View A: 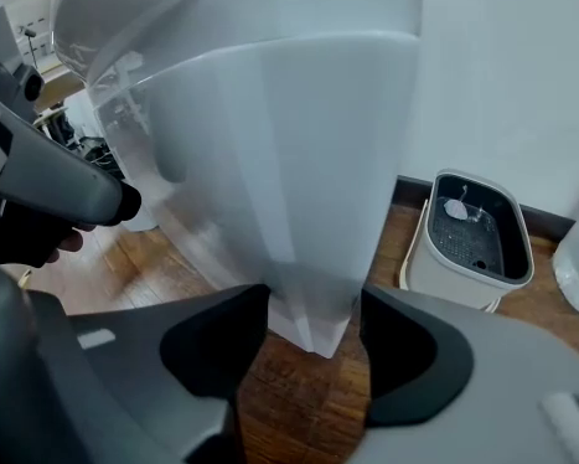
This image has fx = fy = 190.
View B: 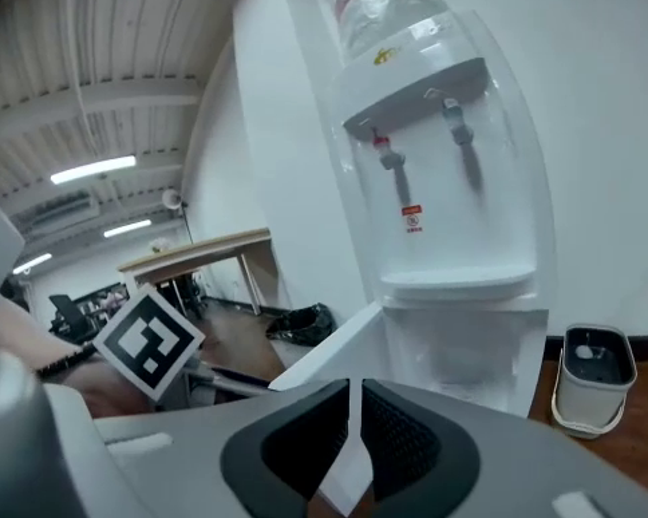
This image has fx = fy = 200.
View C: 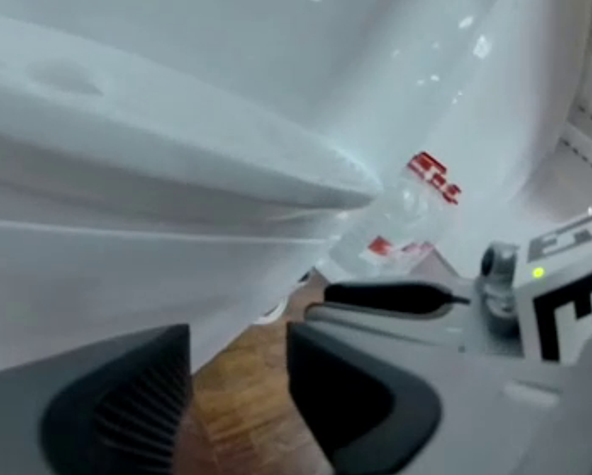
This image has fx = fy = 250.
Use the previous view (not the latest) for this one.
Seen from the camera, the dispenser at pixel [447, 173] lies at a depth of 9.7 in.
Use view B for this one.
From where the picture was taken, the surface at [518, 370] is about 8.1 in away.
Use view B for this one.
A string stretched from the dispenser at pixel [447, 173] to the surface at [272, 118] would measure 31.5 in.
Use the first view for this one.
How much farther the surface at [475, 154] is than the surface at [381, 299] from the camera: 6.9 in.
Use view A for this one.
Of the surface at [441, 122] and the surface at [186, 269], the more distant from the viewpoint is the surface at [186, 269].
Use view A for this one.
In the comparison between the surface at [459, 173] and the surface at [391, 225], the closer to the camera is the surface at [459, 173].
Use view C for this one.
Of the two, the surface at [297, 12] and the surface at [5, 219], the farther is the surface at [297, 12].
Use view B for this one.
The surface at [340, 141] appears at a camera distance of 13.2 in.
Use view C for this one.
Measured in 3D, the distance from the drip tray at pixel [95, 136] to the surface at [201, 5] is 2.6 in.
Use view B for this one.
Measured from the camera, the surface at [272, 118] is 30.3 in away.
